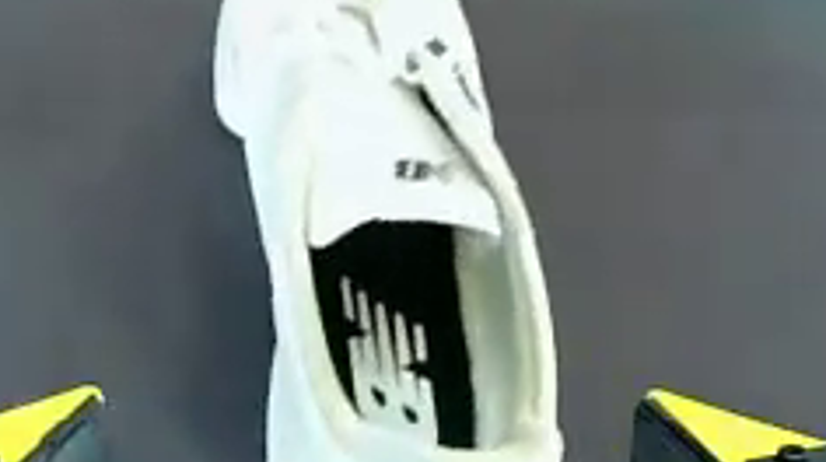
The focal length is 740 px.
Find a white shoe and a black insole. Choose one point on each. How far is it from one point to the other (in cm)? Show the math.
White shoe: pixel (414, 369), depth ≈ 23.6 cm
Black insole: pixel (390, 271), depth ≈ 24.8 cm
Difference across the image ≈ 3.2 cm
Depth difference = 24.8 - 23.6 = 1.2 cm
Straight-line distance = √(difference across the image² + depth difference²) = √(3.2² + 1.2²) = 3.4 cm
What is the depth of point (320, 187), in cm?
20.0
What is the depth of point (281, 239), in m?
0.20
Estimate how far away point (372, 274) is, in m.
0.25
